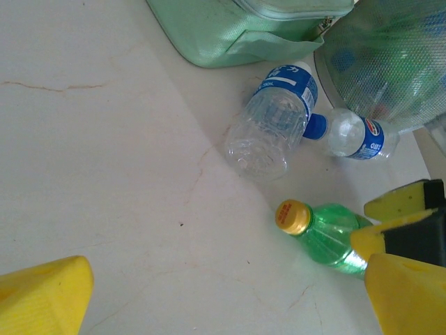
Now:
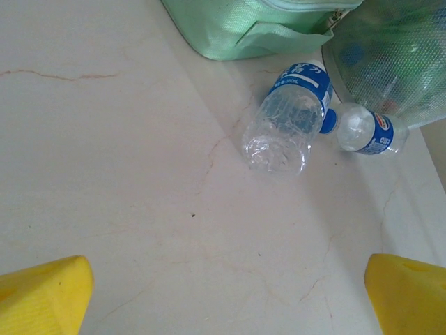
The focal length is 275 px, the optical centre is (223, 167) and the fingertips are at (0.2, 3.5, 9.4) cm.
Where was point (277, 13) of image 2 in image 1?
[266, 22]
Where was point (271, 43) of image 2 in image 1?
[261, 50]
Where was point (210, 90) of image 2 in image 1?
[199, 98]
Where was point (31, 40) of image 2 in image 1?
[18, 52]
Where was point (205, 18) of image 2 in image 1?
[194, 27]
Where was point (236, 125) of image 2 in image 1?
[226, 133]
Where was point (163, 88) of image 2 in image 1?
[151, 97]
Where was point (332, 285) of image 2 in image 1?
[322, 292]
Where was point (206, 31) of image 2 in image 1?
[196, 39]
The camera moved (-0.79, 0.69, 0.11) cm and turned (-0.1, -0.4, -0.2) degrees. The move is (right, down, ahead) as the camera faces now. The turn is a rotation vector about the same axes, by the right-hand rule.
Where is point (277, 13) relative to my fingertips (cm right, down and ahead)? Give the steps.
Same point in image 1: (266, 22)
Lens distortion: small
Corrected for the turn = (266, 22) rotated by (0.1, 0.4, 0.2) degrees = (269, 21)
Parallax in x = 269 − 277 = -8 px, too small to triangulate
Depth ≈ 24.6 cm
Right of the camera = (x − centre x) × depth ÷ focal length = (277 − 223) × 24.6 ÷ 275 = 4.8 cm
Down from the camera = (y − centre y) × depth ÷ focal length = (13 − 167) × 24.6 ÷ 275 = -13.8 cm
From the fingertips = (right, down, depth) − fingertips = (4.8, -13.8, 24.6) − (0.2, 3.5, 9.4) = (4.6, -17.3, 15.2) cm
Would closing now pinch that exact spot? no
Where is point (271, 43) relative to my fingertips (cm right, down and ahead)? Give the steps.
Same point in image 1: (261, 50)
Lens distortion: small
Corrected for the turn = (261, 50) rotated by (0.1, 0.4, 0.2) degrees = (263, 49)
Parallax in x = 263 − 271 = -8 px, too small to triangulate
Depth ≈ 29.0 cm
Right of the camera = (x − centre x) × depth ÷ focal length = (271 − 223) × 29.0 ÷ 275 = 5.1 cm
Down from the camera = (y − centre y) × depth ÷ focal length = (43 − 167) × 29.0 ÷ 275 = -13.1 cm
From the fingertips = (right, down, depth) − fingertips = (5.1, -13.1, 29.0) − (0.2, 3.5, 9.4) = (4.9, -16.6, 19.6) cm
Would closing now pinch that exact spot? no
